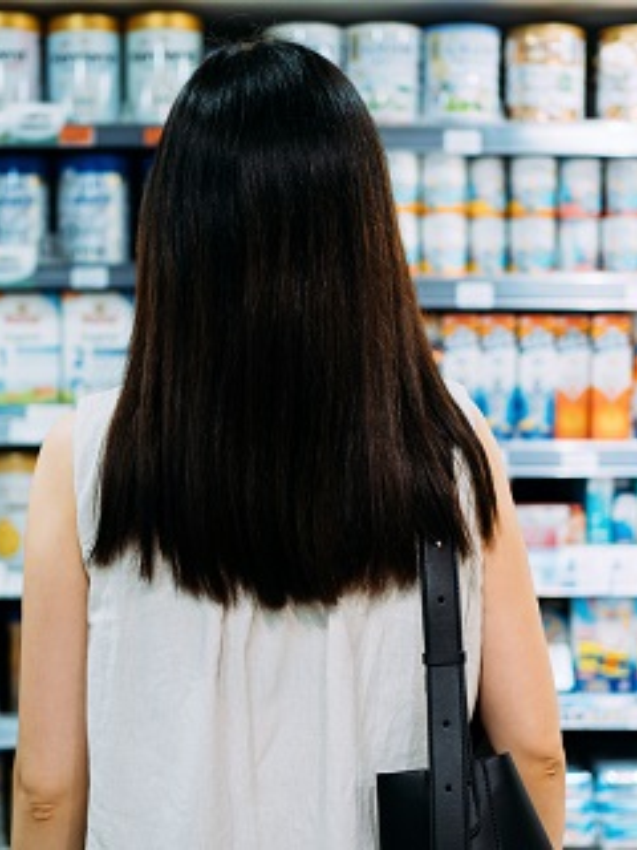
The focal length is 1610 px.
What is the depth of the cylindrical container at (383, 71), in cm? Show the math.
Endpoints: (383, 21), (384, 121)
True span ≈ 21.4 cm
Span in pixels = √((384 - 383)² + (121 - 21)²) = 100 px
Distance = focal length · true span / span in pixels = 1610 · 21.4 / 100 = 344.5 cm
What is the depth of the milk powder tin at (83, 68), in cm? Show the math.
Endpoints: (83, 12), (83, 123)
True span ≈ 23.8 cm
Span in pixels = 123 - 12 = 111 px
Distance = focal length · true span / span in pixels = 1610 · 23.8 / 111 = 345.2 cm
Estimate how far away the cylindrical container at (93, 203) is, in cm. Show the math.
Endpoints: (93, 153), (93, 265)
True span ≈ 24.0 cm
Span in pixels = 265 - 153 = 112 px
Distance = focal length · true span / span in pixels = 1610 · 24.0 / 112 = 345.0 cm
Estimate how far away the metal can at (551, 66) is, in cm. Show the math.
Endpoints: (547, 22), (547, 122)
True span ≈ 21.8 cm
Span in pixels = 122 - 22 = 100 px
Distance = focal length · true span / span in pixels = 1610 · 21.8 / 100 = 351.0 cm
